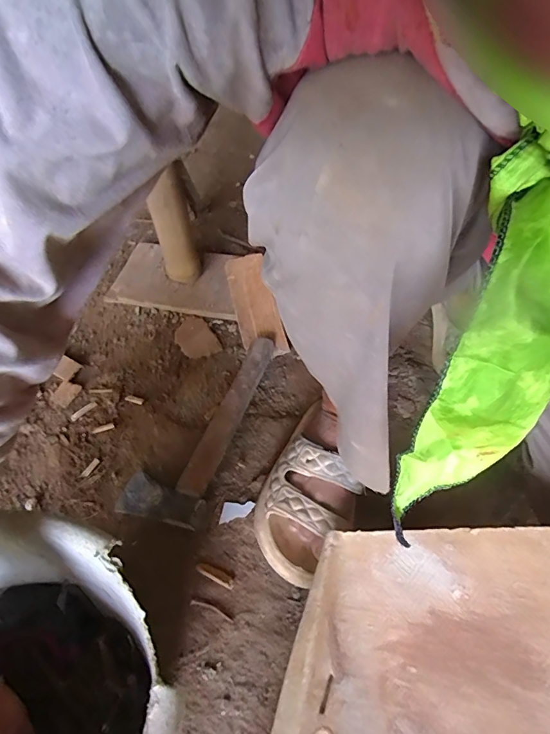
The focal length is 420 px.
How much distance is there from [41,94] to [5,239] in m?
0.066

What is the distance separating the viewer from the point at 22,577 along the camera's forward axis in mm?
353

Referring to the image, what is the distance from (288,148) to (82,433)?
0.527 metres

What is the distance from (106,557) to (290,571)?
0.715 ft

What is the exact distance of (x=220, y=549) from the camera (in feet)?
1.571

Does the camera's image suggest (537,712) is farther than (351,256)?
Yes

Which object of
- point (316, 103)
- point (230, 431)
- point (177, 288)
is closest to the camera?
point (316, 103)

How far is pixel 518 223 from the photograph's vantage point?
15.0 cm

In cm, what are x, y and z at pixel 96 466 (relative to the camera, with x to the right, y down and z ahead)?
(-23.9, 13.4, 56.0)

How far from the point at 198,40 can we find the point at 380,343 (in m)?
0.162

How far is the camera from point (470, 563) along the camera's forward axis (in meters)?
0.368

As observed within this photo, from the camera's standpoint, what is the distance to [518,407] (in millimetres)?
176

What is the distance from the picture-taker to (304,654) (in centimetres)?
35.5

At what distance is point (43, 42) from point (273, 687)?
500 millimetres

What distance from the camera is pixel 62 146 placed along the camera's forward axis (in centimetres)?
18.1

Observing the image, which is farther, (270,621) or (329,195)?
(270,621)

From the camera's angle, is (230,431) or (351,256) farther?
(230,431)

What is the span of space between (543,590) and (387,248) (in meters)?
0.324

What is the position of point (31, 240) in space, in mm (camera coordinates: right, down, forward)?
(-116, -60, 199)

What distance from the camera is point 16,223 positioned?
0.636ft

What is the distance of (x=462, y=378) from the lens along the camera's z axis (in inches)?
6.81

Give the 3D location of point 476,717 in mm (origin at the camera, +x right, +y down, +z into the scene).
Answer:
(162, 282, 336)

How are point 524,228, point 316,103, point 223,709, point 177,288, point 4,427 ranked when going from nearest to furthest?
point 524,228 → point 316,103 → point 4,427 → point 223,709 → point 177,288
